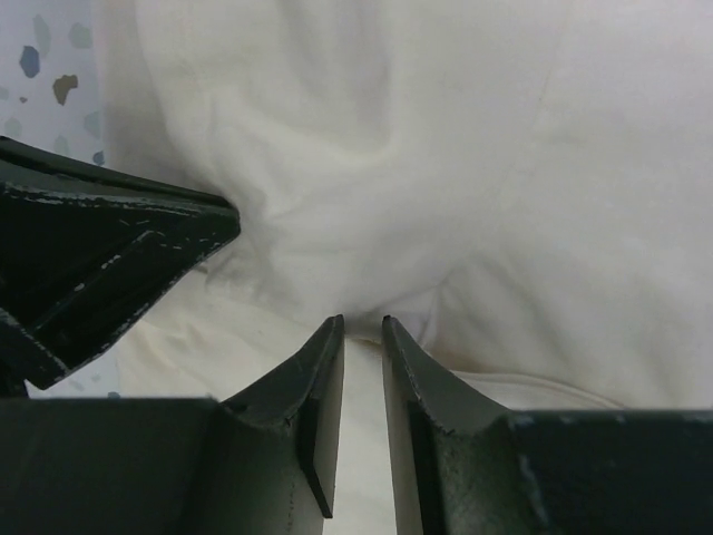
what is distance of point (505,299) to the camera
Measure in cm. 15.7 cm
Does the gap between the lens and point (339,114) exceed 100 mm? Yes
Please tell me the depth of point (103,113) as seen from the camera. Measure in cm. 19.6 cm
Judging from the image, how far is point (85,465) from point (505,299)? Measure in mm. 144 mm
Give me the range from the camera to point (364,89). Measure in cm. 14.9 cm
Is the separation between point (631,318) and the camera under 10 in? Yes
